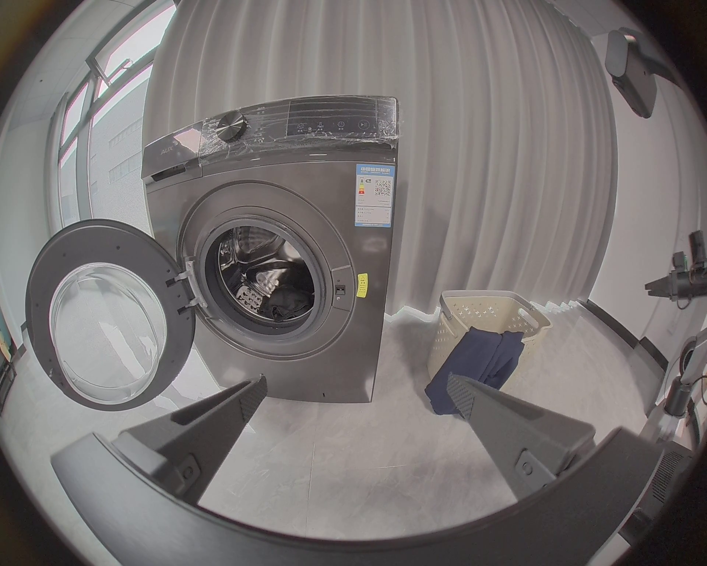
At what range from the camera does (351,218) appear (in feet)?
1.094

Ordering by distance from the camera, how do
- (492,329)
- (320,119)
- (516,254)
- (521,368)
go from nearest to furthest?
(320,119) < (521,368) < (492,329) < (516,254)

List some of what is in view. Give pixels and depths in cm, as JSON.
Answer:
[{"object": "drum", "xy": [246, 253], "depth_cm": 68.4}]

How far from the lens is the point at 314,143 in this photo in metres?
0.271

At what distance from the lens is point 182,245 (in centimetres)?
36.1

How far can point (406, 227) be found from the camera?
0.871 metres

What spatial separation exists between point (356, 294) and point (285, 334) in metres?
0.221

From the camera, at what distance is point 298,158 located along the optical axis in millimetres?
285

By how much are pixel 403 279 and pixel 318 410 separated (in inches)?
29.62

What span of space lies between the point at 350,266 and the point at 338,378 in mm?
352

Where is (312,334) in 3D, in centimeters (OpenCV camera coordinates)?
(-10.1, 12.8, 46.0)

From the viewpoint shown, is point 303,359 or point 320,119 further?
point 303,359

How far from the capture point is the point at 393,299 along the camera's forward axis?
1.045m

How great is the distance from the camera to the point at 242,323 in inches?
18.61

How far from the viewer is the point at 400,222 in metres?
0.856

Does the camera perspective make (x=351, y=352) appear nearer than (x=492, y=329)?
Yes

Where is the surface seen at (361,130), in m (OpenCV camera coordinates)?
(0.013, -0.246, 0.259)

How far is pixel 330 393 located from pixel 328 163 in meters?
0.630
